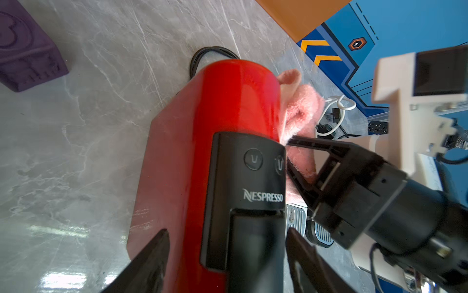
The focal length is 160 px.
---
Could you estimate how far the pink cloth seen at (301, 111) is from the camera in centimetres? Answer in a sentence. The camera is 16.1 centimetres from the pink cloth seen at (301, 111).
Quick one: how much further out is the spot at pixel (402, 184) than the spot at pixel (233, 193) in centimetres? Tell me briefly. Looks like 2.5 centimetres.
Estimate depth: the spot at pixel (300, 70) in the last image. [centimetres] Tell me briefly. About 52.1 centimetres from the camera.
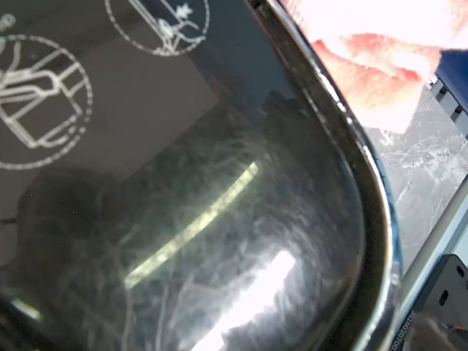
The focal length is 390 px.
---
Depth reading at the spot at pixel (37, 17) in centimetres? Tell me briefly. About 6.9 centimetres from the camera.
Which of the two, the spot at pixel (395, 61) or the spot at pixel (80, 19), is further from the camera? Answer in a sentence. The spot at pixel (395, 61), it's more distant.
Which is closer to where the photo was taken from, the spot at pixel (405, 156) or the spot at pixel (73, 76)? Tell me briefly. Going with the spot at pixel (73, 76).
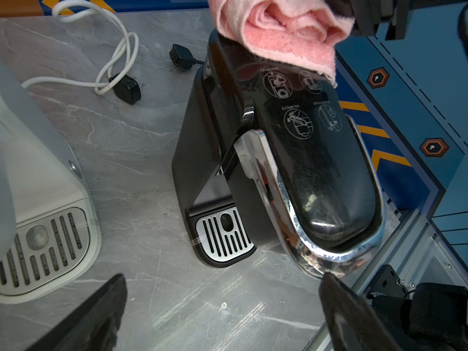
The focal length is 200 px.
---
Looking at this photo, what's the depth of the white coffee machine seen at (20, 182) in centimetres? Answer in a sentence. The camera is 17.8 centimetres from the white coffee machine seen at (20, 182).
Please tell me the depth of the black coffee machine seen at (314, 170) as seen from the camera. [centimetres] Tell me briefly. Roughly 12.7 centimetres.
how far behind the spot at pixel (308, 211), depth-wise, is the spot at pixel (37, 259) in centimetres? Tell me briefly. by 9.7 centimetres
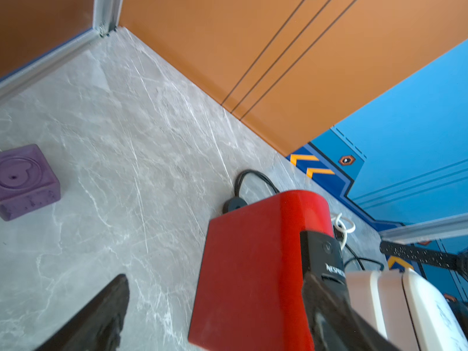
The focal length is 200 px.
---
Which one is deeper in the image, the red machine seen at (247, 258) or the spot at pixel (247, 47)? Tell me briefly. The spot at pixel (247, 47), by depth.
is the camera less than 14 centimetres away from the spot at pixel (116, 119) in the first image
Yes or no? No.
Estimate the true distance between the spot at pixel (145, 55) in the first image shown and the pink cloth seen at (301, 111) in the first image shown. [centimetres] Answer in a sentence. It comes to 26.2 centimetres.
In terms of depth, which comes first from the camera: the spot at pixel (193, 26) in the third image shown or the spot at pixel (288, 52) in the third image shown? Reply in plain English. The spot at pixel (288, 52) in the third image shown, it seems.
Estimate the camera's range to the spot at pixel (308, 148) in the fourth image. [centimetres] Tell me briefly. Roughly 65.6 centimetres.
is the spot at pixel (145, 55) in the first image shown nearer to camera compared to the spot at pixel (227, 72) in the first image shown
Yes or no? No.
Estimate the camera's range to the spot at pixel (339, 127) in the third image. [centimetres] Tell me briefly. 14.6 centimetres.
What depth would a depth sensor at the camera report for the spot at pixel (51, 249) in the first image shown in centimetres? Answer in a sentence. The spot at pixel (51, 249) in the first image shown sits about 18.5 centimetres away.
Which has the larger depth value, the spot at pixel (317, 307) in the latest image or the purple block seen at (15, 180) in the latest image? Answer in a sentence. It's the purple block seen at (15, 180) in the latest image.
